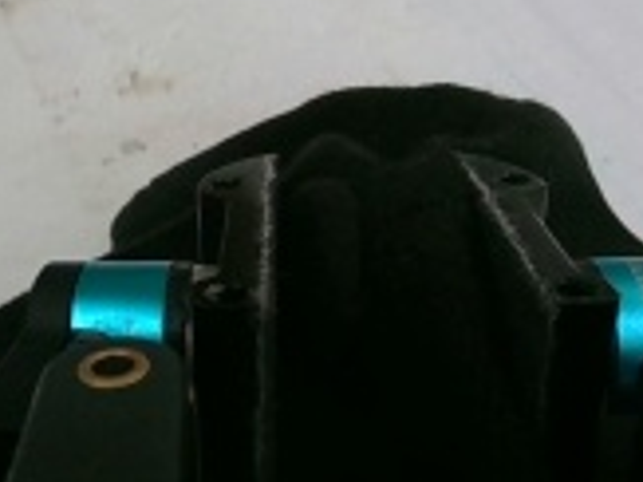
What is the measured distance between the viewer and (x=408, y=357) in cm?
10.3

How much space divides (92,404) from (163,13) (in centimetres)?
28.5

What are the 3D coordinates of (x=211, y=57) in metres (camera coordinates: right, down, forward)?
(-0.041, -0.068, 0.313)

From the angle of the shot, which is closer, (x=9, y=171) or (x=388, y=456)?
(x=388, y=456)

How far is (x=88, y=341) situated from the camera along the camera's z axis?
7.2 cm

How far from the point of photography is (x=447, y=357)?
0.099m

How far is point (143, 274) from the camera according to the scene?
0.083m

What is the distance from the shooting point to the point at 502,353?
3.76 inches

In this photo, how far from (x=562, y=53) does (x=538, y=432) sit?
25.7 centimetres

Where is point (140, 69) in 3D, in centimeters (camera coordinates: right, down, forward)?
(-6.7, -6.3, 30.9)

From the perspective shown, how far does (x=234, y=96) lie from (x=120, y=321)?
0.230 meters

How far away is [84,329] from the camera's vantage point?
3.12 inches

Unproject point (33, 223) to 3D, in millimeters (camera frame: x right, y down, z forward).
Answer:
(-91, -6, 266)

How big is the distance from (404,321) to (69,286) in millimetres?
43

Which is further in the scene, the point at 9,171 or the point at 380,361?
the point at 9,171

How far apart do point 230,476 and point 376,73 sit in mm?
243

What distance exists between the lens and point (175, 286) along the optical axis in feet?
0.271

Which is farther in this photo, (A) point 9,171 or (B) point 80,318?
(A) point 9,171

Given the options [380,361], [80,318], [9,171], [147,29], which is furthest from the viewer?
[147,29]

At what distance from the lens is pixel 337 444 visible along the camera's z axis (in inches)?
3.91

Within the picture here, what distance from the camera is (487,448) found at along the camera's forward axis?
0.302 ft

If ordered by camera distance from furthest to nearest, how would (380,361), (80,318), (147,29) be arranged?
(147,29) → (380,361) → (80,318)
